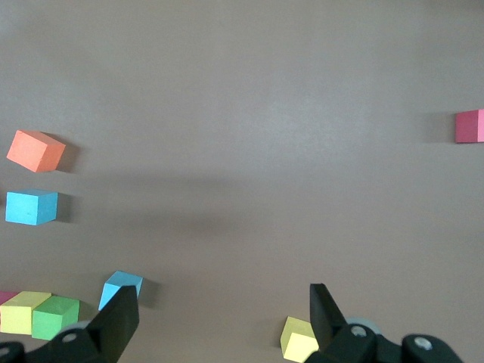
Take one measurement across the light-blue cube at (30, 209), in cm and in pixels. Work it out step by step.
Real size ~ 7.2 cm
Edge pixels: (30, 225), (32, 189)
Size in pixels = sqrt((32 - 30)**2 + (225 - 189)**2) = 36 px
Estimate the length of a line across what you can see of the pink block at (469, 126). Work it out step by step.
Real size ~ 5.9 cm
Edge pixels: (469, 111), (469, 142)
Size in pixels = 142 - 111 = 31 px
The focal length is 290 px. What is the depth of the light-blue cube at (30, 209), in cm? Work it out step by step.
Distance from the camera = focal length * real size / size in pixels = 290 * 7.2 / 36 = 58.0 cm
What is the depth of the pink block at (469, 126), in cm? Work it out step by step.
Distance from the camera = focal length * real size / size in pixels = 290 * 5.9 / 31 = 55.2 cm
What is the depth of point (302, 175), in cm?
60.5
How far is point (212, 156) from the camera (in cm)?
60.4
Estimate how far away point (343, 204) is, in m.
0.611
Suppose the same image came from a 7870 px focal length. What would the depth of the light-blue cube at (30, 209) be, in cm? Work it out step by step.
Distance from the camera = focal length * real size / size in pixels = 7870 * 7.2 / 36 = 1574.0 cm
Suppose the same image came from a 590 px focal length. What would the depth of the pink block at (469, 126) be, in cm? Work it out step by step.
Distance from the camera = focal length * real size / size in pixels = 590 * 5.9 / 31 = 112.3 cm
